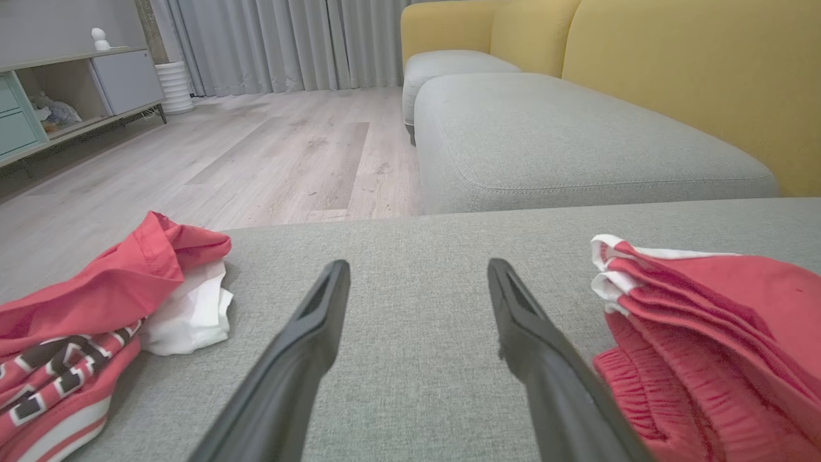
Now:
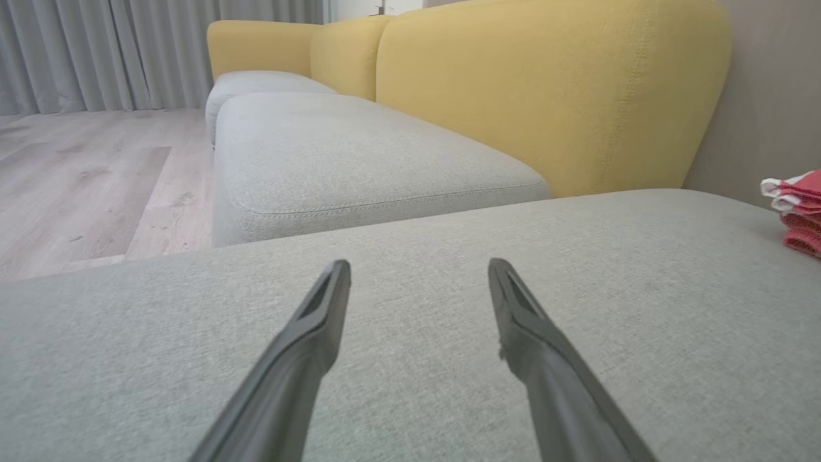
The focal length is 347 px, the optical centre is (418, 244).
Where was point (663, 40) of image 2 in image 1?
out of view
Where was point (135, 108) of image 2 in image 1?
[338, 87]
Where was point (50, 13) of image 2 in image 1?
[284, 9]
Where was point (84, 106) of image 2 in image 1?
[303, 86]
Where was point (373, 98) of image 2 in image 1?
[559, 74]
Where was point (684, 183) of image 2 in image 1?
out of view
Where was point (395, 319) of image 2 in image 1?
hidden
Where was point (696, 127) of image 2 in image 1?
out of view
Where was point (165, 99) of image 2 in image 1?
[361, 79]
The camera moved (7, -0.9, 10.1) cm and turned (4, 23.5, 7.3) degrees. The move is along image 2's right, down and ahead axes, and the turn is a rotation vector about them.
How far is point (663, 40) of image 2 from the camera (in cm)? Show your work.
Match in image 1: out of view, so can't triangulate
Depth ≈ 52.6 cm
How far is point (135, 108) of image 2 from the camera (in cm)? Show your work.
Match in image 1: (338, 87)
Lens distortion: too large to triangulate
Depth ≈ 275.7 cm
